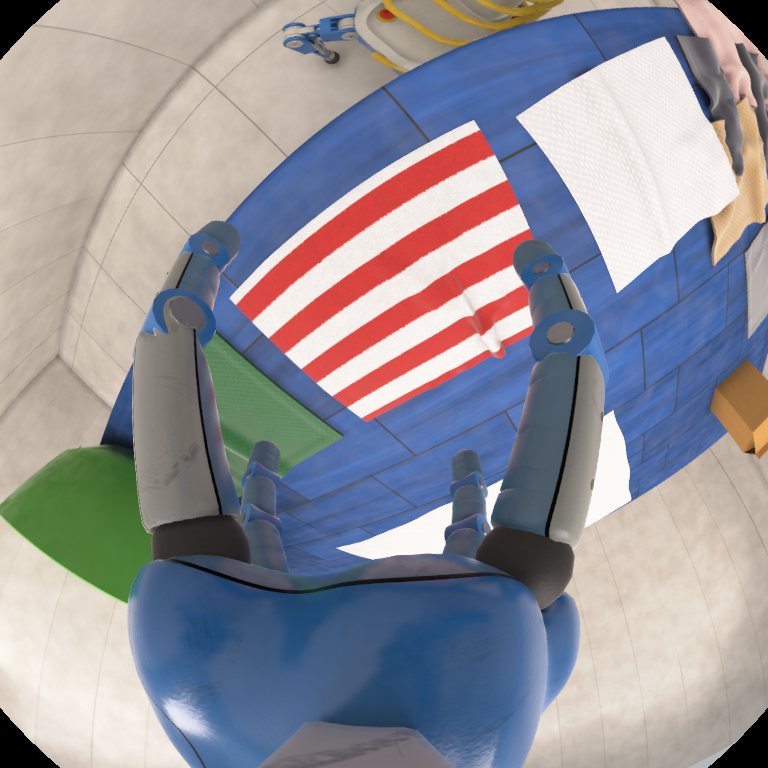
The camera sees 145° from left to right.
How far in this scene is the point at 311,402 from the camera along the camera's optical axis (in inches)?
13.99

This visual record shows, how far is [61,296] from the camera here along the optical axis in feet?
2.737

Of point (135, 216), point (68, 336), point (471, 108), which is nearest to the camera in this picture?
point (471, 108)

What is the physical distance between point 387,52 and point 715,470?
3.028m

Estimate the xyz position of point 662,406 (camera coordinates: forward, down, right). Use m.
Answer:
(0.375, 0.040, 0.493)

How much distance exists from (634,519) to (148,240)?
3325mm

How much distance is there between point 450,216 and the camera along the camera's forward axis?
225 mm

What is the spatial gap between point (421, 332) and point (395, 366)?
4.8 centimetres

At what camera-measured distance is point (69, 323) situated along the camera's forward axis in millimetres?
999

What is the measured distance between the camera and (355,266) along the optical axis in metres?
0.256

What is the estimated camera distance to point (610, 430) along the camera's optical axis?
40.2 cm

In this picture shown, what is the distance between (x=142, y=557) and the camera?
260 mm

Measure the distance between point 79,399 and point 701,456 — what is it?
4.425 meters

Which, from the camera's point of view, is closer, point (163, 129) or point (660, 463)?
point (660, 463)

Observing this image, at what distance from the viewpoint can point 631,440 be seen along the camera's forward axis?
0.425 metres

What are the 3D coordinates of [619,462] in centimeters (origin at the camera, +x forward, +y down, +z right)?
(46.5, 15.8, 47.3)

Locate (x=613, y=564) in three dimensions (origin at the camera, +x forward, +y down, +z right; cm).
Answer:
(148.5, 132.3, 168.3)

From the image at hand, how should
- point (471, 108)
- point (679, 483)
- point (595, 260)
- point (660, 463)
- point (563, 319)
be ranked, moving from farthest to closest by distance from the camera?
point (679, 483)
point (660, 463)
point (595, 260)
point (471, 108)
point (563, 319)

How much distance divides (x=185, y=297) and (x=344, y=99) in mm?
999

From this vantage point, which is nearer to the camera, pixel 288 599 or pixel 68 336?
pixel 288 599

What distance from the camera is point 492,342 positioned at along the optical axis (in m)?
0.290

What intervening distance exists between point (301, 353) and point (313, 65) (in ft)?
3.149
